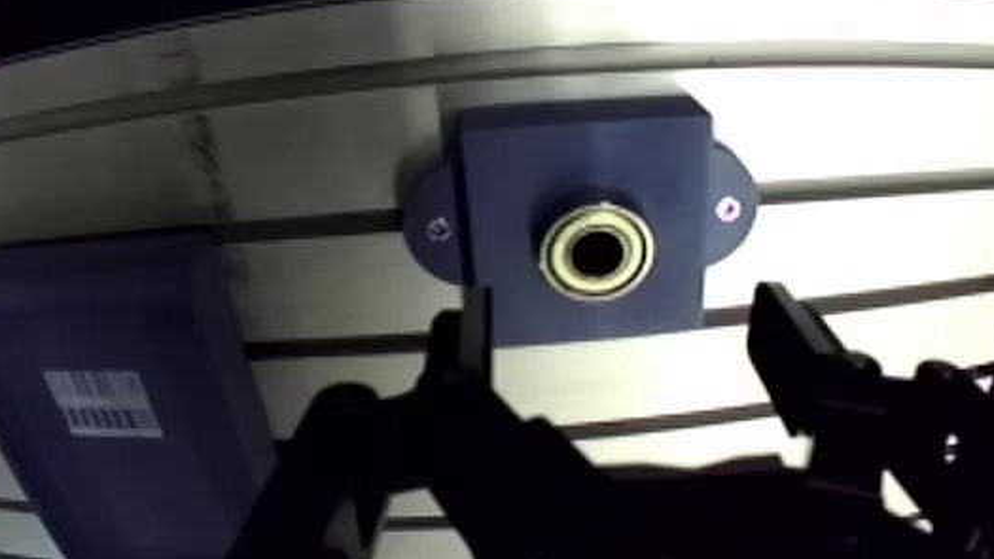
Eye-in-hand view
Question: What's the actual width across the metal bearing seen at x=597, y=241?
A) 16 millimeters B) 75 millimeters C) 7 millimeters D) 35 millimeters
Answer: D)

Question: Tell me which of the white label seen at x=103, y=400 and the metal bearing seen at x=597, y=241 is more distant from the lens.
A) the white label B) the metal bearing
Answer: A)

